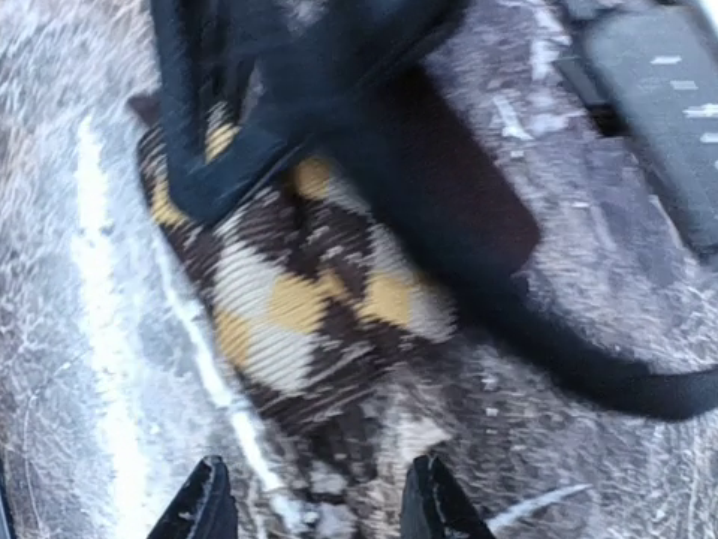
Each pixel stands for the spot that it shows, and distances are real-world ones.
**what is distance between the spot at pixel 326,132 and the spot at pixel 91,445
Reply in plain English.**
11.3 centimeters or so.

**How far is it from the spot at pixel 687,184 over to the spot at pixel 371,60? Reply in plain English.**
roughly 6.4 centimeters

**Now find how far the spot at pixel 313,378 is from the spot at pixel 543,232. Reply in plain English.**
10.3 centimeters

**Distance of the spot at pixel 543,232 from the lens? Reply in plain English.**
Around 18.1 centimeters.

**Compute the depth of the spot at pixel 326,132 in camera coordinates. Reply in plain English.**
Looks like 10.3 centimeters.

